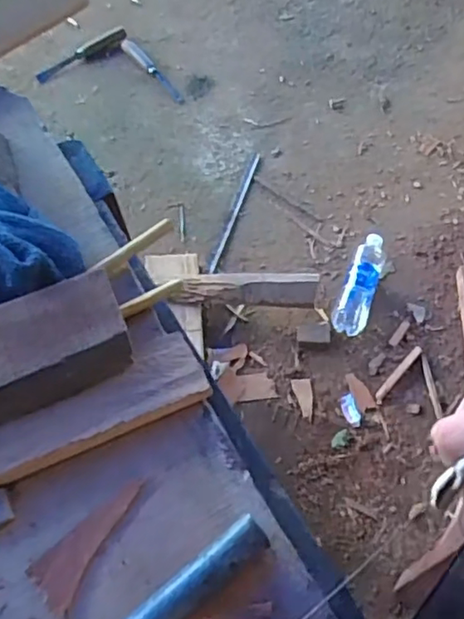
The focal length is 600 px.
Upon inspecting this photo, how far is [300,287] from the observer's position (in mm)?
1089

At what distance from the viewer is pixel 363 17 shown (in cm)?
154.2

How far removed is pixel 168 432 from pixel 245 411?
0.709 meters

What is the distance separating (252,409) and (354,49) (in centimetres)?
97.5

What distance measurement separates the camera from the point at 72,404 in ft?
1.243

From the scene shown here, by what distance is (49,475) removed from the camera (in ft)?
1.223

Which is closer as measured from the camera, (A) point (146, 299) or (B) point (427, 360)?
(A) point (146, 299)

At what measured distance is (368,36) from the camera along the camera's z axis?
1.506 meters

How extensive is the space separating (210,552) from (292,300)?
0.793m

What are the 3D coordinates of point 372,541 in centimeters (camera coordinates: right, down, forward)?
(22.4, 36.8, 97.6)

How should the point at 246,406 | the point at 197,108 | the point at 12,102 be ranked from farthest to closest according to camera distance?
the point at 197,108, the point at 246,406, the point at 12,102

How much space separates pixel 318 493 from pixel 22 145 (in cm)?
73.9

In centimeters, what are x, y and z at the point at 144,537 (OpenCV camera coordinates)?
(-5.0, 12.9, 35.4)

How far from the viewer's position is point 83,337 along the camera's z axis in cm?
37.8

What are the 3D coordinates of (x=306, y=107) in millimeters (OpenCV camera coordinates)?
(179, -485, 1418)

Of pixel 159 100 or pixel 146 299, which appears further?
pixel 159 100

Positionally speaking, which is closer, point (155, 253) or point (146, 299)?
point (146, 299)

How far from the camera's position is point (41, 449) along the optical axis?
0.364 meters

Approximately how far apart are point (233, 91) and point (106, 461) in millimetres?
1256

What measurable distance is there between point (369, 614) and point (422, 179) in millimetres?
842

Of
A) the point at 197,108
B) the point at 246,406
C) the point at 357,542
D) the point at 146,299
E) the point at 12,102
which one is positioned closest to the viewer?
the point at 146,299

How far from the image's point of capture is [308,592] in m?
0.331

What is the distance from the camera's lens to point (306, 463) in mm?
1033
